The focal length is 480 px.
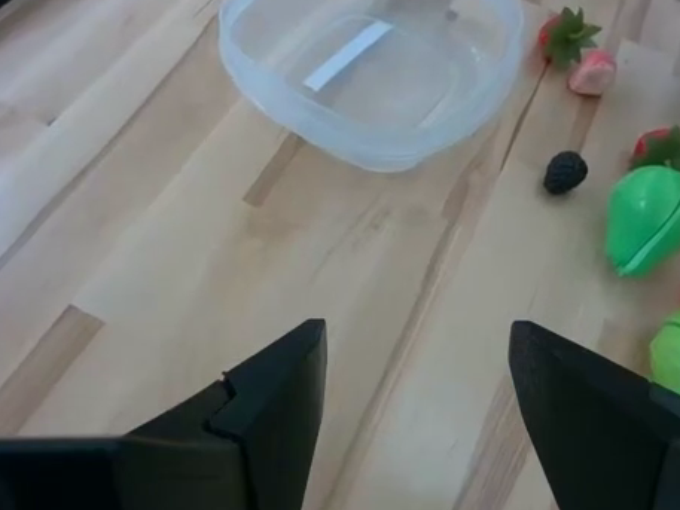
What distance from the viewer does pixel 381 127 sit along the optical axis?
0.308 m

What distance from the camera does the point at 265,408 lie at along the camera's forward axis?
67mm

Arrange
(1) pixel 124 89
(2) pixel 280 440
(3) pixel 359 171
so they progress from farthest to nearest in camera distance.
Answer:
(1) pixel 124 89, (3) pixel 359 171, (2) pixel 280 440

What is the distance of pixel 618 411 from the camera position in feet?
0.209

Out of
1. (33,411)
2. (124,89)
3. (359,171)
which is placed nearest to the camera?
(33,411)

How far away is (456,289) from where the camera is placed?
10.47 inches

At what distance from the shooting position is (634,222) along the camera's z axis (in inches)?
9.90

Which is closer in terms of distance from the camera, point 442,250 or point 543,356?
point 543,356

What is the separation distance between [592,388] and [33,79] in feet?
1.213

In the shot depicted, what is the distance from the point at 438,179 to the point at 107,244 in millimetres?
194

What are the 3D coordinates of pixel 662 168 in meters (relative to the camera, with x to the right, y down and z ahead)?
(0.180, -0.048, 0.255)

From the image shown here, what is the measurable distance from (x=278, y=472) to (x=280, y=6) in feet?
1.140

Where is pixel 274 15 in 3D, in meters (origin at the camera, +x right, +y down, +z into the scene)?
(-0.046, -0.171, 0.346)

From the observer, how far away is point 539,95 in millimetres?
327

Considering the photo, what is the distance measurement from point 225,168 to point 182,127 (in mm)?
43

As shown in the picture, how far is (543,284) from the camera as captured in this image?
26.7cm

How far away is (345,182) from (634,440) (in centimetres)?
24.6

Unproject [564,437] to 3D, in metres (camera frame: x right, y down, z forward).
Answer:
(0.038, 0.031, 0.079)

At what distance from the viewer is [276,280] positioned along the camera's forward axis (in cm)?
26.7

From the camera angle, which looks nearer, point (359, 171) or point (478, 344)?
point (478, 344)

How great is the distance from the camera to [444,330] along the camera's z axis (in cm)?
25.6

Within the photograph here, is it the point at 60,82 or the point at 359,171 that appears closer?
the point at 359,171
